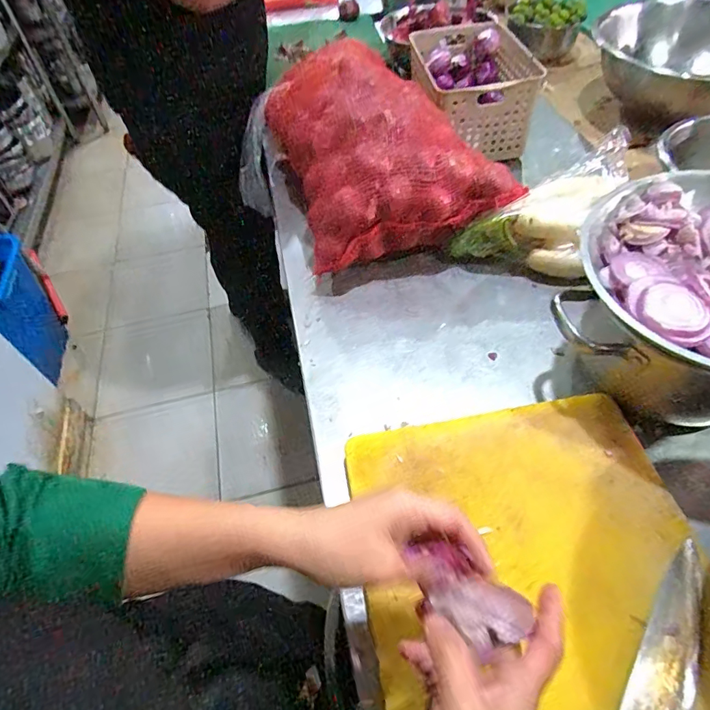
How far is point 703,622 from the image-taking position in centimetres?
38.6

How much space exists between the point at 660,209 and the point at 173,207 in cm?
208.3

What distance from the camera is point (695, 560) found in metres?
0.414

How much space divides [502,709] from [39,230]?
8.388 feet

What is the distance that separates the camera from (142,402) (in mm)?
1711

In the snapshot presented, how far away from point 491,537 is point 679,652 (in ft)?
0.525

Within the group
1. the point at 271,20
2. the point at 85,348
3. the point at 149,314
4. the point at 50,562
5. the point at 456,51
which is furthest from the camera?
the point at 149,314

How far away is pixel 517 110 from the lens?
0.796 metres

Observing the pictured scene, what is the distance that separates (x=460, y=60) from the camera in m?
0.931

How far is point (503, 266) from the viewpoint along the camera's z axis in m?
0.695

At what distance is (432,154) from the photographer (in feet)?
2.073

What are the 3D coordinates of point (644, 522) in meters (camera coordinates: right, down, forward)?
(0.268, 0.155, 0.434)

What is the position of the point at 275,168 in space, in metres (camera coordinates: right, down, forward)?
(-0.161, -0.376, 0.946)

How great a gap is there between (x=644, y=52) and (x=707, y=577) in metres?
1.081

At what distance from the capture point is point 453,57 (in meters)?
0.922

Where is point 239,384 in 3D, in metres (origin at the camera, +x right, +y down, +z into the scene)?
(-0.415, 0.106, 1.684)

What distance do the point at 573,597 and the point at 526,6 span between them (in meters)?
1.334

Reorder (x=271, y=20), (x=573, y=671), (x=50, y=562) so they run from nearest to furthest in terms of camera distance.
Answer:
(x=50, y=562) < (x=573, y=671) < (x=271, y=20)

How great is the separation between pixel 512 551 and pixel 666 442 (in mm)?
227

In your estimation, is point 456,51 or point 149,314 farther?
point 149,314

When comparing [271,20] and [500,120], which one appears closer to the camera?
[500,120]

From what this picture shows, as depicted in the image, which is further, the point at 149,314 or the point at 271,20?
the point at 149,314

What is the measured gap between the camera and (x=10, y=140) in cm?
218.1
